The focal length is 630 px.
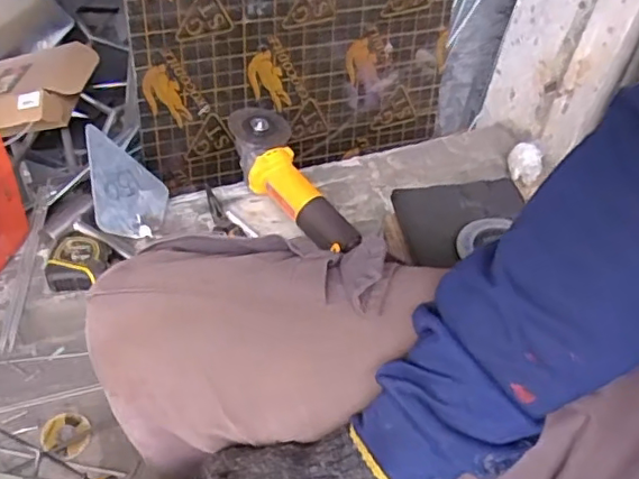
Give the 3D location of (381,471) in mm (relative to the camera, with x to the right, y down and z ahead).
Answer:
(28, 112, 313)

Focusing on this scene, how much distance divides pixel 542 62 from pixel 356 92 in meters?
0.295

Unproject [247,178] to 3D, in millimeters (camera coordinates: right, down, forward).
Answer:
(-113, -95, 970)

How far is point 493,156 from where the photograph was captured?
3.609ft

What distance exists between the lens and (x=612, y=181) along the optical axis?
0.285 metres

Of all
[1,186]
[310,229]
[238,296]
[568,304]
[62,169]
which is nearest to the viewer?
[568,304]

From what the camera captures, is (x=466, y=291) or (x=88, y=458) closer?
(x=466, y=291)

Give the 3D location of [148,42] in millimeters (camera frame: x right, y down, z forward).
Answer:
(-252, -293, 894)

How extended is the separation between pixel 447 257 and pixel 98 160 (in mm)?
496

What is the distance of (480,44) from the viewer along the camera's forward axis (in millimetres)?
1202

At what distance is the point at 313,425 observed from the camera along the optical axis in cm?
34.9

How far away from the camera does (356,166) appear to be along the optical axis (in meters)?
1.068

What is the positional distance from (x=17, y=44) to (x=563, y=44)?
1225 mm

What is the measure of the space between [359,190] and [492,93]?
34.4 centimetres

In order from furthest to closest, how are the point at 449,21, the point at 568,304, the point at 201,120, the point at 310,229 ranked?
the point at 449,21 → the point at 201,120 → the point at 310,229 → the point at 568,304

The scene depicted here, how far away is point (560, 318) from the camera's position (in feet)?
0.973

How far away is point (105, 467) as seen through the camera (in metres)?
0.746

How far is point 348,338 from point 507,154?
836 mm

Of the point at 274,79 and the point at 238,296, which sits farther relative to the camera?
the point at 274,79

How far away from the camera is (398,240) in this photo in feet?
2.207

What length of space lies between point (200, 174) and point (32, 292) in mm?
366

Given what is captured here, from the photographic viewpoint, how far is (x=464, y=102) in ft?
4.150

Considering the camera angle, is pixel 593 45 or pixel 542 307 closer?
pixel 542 307
